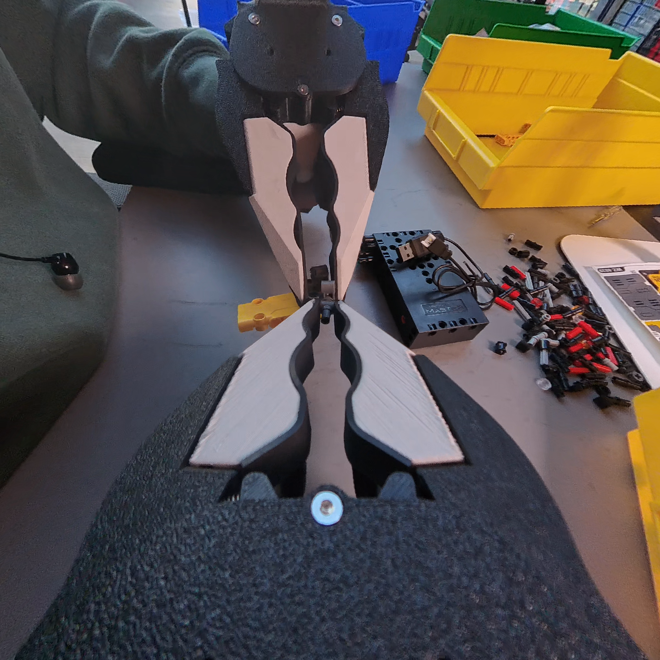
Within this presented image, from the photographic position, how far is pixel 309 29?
147 mm

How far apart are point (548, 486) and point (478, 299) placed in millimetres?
142

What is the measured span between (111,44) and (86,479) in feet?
1.04

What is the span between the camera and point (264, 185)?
0.15 metres

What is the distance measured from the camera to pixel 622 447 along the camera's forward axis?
183mm

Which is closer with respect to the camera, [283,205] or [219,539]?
[219,539]

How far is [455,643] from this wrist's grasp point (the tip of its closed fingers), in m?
0.13

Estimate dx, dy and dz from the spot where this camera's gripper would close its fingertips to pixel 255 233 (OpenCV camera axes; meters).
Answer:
(-0.071, -0.076, 0.109)

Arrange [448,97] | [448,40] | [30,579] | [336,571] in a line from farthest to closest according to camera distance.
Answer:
[448,97]
[448,40]
[30,579]
[336,571]

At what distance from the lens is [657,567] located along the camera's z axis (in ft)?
0.47

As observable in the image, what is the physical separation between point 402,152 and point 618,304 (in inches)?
11.86

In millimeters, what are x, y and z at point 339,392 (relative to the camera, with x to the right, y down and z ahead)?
(7, 42, 185)

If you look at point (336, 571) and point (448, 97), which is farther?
point (448, 97)

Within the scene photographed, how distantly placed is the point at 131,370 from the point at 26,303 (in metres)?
0.06

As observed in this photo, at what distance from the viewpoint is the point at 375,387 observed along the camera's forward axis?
0.274 ft

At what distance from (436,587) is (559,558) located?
2.5 cm

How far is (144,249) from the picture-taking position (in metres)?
0.24

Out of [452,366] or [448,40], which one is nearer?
[452,366]

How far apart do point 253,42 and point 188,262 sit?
0.15 meters

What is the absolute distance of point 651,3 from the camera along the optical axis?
307.9 centimetres

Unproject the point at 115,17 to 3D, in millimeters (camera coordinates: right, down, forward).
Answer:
(-167, -244, 216)

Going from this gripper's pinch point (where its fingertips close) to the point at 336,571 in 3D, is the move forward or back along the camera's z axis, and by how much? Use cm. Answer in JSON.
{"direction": "back", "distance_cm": 10.9}

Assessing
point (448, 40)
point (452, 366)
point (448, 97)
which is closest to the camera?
point (452, 366)

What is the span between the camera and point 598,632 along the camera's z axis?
0.135ft

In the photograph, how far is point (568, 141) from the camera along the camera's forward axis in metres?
0.26

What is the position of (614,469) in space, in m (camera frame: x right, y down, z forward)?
(0.179, 0.088, 0.174)

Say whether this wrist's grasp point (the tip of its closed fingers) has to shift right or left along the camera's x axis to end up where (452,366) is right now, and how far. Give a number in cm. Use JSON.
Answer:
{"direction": "right", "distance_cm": 9.0}
